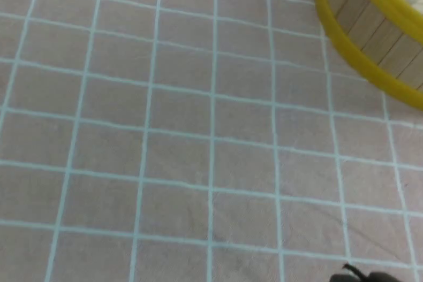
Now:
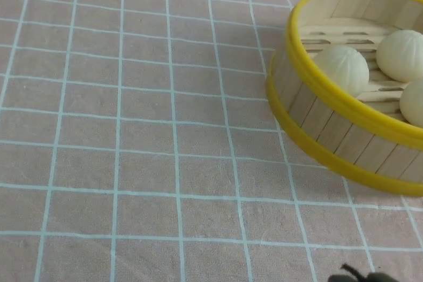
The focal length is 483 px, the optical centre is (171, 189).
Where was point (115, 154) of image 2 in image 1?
[153, 46]
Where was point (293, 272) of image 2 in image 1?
[320, 180]
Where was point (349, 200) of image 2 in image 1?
[385, 116]
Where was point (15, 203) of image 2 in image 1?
[51, 85]
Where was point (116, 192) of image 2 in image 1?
[151, 85]
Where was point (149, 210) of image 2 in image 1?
[183, 106]
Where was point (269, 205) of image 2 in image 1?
[303, 113]
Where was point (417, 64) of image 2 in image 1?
out of view
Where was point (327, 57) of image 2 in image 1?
out of view
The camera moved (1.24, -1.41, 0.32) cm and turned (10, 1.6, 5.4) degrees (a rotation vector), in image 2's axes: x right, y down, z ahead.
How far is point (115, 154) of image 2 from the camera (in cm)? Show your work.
Match in image 1: (153, 46)
Lens distortion: small
Corrected for the turn = (153, 46) rotated by (-10, -1.6, -5.4) degrees = (131, 137)
Disparity in y = 137 - 154 = -17 px
Pixels from centre = 137 - 189 = -52 px
Depth = (focal length * move down - pixels from centre * move ahead) / disparity = (483 * (-1.41) - (-52) * 0.32) / (-17) = (-681.03 - (-16.64)) / (-17) = -664.39 / (-17) = 39.1 cm
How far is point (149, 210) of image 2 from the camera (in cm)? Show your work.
Match in image 1: (183, 106)
Lens distortion: small
Corrected for the turn = (183, 106) rotated by (-10, -1.6, -5.4) degrees = (166, 191)
Disparity in y = 191 - 210 = -19 px
Pixels from centre = 191 - 189 = 2 px
Depth = (focal length * move down - pixels from centre * move ahead) / disparity = (483 * (-1.41) - 2 * 0.32) / (-19) = (-681.03 - 0.64) / (-19) = -681.67 / (-19) = 35.9 cm
